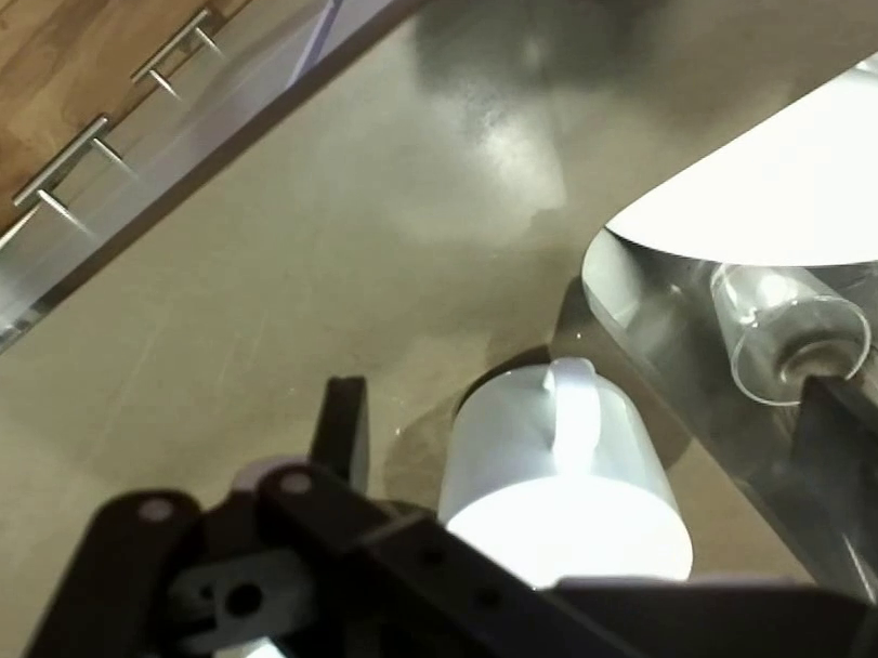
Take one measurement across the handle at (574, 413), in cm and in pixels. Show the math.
Real span ≈ 3.6 cm
Edges: (569, 357), (580, 468)
Apparent span = √((580 - 569)² + (468 - 357)²) = 112 px
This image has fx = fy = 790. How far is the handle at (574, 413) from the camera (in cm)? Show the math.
Depth = focal length × real span / apparent span = 790 × 3.6 / 112 = 25.4 cm
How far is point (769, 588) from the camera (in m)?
0.096
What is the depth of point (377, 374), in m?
0.320
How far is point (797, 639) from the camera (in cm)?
8.7
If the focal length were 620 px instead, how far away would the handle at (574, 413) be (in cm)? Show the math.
Depth = focal length × real span / apparent span = 620 × 3.6 / 112 = 19.9 cm
